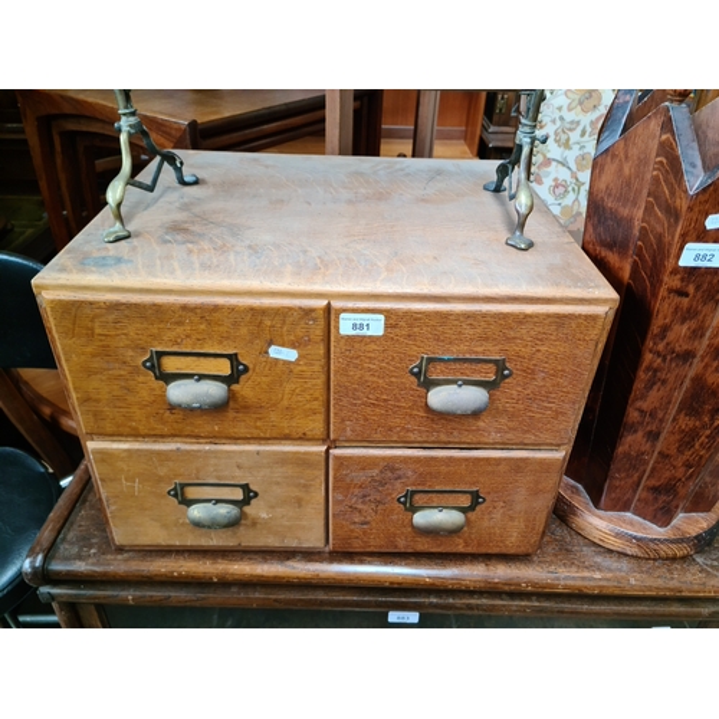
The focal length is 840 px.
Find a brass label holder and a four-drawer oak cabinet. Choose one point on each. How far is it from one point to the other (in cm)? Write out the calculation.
Brass label holder: pixel (196, 381), depth ≈ 63.2 cm
Four-drawer oak cabinet: pixel (328, 355), depth ≈ 63.1 cm
Difference across the image ≈ 10.1 cm
Depth difference = 63.2 − 63.1 = 0.1 cm
Distance = √(difference across the image² + depth difference²) = √(10.1² + 0.1²) = 10.1 cm
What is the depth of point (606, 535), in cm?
75.3
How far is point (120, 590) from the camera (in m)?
0.747
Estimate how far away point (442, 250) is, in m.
0.653
